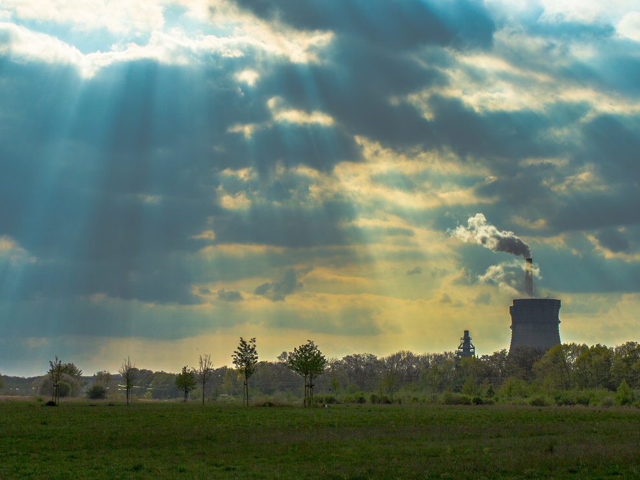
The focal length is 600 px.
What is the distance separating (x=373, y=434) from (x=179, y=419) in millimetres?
20083

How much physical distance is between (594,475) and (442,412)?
4053 centimetres

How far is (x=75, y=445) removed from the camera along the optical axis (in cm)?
3174

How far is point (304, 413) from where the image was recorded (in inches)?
2409

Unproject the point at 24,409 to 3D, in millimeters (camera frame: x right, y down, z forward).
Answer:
(-34262, 19796, 68240)

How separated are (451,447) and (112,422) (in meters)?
28.8

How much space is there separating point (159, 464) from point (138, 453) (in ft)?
13.3

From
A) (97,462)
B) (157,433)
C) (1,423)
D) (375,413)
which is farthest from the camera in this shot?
(375,413)

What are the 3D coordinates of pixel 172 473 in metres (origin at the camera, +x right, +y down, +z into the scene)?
(-5.79, 9.12, 23.64)

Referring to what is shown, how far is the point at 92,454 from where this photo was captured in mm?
28686

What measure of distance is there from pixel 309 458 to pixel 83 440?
1483cm

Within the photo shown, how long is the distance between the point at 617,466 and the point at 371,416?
1304 inches

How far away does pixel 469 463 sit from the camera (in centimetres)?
2437

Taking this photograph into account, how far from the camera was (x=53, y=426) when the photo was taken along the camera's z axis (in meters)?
42.2

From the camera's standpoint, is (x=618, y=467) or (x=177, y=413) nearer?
(x=618, y=467)

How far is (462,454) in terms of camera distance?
2716 centimetres

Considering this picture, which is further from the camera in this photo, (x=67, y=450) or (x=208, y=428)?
(x=208, y=428)

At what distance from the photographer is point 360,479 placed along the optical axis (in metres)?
22.2

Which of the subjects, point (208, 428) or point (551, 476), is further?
point (208, 428)

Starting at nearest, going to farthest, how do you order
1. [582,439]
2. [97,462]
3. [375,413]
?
1. [97,462]
2. [582,439]
3. [375,413]

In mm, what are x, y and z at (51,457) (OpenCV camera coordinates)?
(-12397, 10089, 27420)

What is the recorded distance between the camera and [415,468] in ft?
77.2

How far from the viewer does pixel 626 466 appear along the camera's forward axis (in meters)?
22.5
